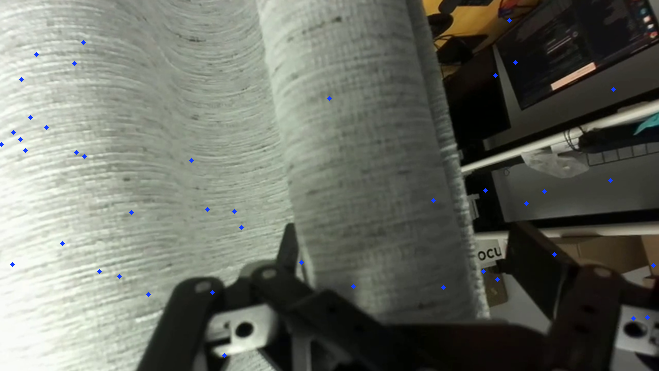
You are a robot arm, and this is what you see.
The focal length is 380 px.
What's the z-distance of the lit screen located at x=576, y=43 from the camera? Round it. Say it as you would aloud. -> one hundred twenty-four centimetres
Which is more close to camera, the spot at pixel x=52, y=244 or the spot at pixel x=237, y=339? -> the spot at pixel x=237, y=339
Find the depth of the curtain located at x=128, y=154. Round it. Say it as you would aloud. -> seventeen centimetres
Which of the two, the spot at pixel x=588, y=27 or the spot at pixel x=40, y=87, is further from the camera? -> the spot at pixel x=588, y=27
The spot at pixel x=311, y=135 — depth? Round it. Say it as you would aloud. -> thirteen centimetres
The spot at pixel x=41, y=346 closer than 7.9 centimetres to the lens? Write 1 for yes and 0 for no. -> 0
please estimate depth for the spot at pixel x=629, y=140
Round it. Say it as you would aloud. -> one hundred fourteen centimetres
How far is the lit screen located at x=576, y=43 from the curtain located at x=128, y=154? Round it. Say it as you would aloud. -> one hundred forty-seven centimetres
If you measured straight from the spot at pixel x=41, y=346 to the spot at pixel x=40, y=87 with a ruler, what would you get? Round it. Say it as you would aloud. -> eleven centimetres
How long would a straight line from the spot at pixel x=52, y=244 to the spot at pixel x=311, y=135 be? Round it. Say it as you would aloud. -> twelve centimetres
